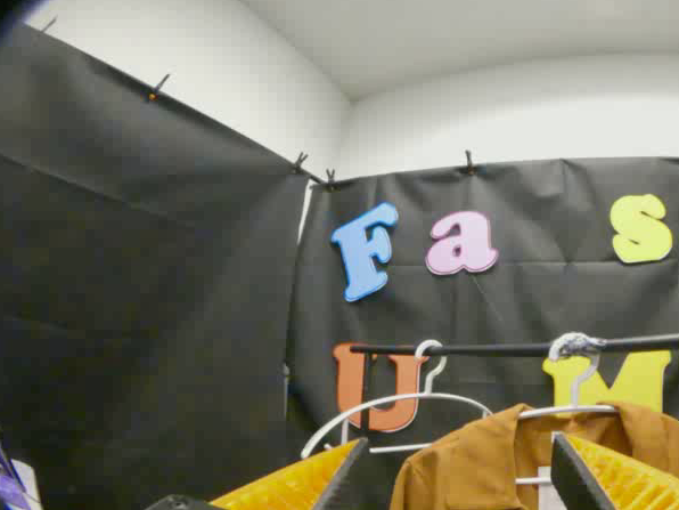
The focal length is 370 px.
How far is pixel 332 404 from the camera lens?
3.313ft

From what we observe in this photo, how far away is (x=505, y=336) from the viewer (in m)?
0.83

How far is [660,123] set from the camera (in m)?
1.00

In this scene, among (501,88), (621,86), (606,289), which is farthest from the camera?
(501,88)

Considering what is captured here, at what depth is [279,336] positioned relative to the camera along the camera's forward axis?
1.12 m

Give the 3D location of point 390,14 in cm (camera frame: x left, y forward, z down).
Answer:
(-12.4, 185.6, -171.5)

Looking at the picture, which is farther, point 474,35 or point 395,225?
point 474,35

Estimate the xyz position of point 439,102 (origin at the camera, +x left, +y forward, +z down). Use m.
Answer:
(-0.507, 1.955, -1.029)

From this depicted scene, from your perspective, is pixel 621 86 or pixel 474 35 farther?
pixel 474 35

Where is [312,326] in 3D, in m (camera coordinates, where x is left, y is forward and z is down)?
(0.091, 1.133, 0.246)

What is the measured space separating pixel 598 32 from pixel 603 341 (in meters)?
2.16

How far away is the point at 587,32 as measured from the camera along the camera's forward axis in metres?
1.37

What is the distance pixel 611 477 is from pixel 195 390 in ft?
3.41

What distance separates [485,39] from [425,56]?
43.5 cm

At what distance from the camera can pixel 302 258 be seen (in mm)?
1264

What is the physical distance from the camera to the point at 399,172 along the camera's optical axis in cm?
128.4

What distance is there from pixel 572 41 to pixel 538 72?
362mm

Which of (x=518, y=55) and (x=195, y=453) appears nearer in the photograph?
(x=195, y=453)

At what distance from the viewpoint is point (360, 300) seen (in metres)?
1.11

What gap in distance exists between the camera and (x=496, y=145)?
1.53 metres

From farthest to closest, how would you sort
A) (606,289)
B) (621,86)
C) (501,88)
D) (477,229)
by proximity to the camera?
(501,88), (621,86), (477,229), (606,289)

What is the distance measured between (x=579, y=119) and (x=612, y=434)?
1.58m

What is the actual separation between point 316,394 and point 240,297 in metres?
0.39
